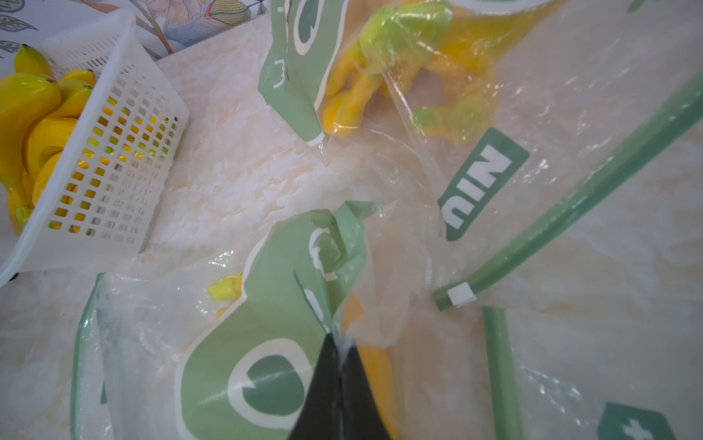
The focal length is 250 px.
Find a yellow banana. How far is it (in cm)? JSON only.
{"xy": [77, 90], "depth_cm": 26.6}
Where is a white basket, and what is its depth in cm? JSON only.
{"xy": [103, 209], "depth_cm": 24.1}
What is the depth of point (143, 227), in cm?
28.3
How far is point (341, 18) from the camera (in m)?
0.15
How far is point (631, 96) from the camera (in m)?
0.17
